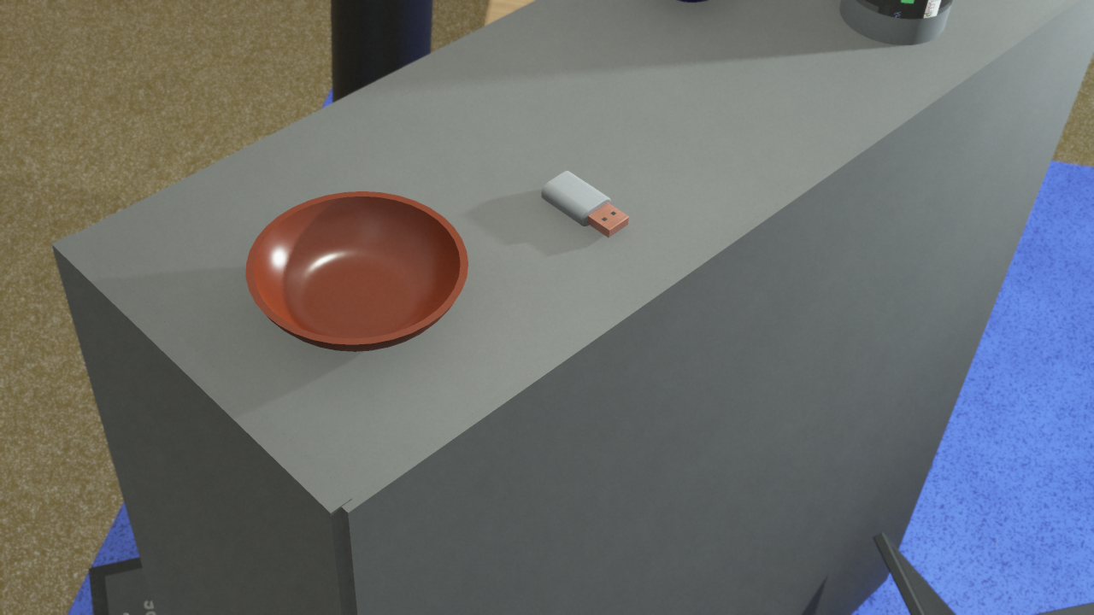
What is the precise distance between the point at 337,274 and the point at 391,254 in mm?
23

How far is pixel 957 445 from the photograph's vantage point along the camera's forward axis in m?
1.248

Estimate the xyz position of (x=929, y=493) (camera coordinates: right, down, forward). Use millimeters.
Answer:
(329, 160, 1209)

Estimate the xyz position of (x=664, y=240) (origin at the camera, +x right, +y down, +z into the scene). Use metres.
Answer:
(0.048, -0.027, 0.570)

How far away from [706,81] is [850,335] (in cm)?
17.5

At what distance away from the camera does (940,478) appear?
1.220 meters

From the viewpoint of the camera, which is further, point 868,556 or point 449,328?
point 868,556

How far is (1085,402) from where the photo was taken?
129.0cm

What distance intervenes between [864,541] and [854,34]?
0.460 m

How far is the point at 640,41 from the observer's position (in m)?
0.667

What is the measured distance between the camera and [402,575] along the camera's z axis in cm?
52.2

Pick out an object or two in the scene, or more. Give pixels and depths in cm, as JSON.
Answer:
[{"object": "plug", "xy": [584, 203], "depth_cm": 57.0}]

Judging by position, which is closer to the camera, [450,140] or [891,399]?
[450,140]

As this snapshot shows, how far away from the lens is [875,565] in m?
1.085

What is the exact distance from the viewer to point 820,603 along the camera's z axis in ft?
3.359

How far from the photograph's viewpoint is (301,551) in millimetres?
510

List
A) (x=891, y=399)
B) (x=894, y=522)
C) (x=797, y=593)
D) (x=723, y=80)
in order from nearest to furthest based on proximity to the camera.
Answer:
(x=723, y=80), (x=891, y=399), (x=797, y=593), (x=894, y=522)

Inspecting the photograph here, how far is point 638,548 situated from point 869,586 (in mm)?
483
